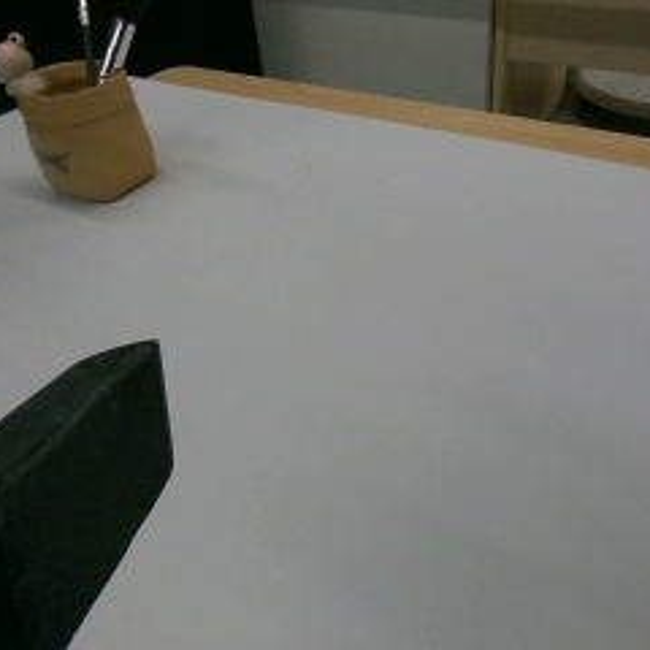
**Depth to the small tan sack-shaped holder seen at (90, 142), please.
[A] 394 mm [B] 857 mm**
A

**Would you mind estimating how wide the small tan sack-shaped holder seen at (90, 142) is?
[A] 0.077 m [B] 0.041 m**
A

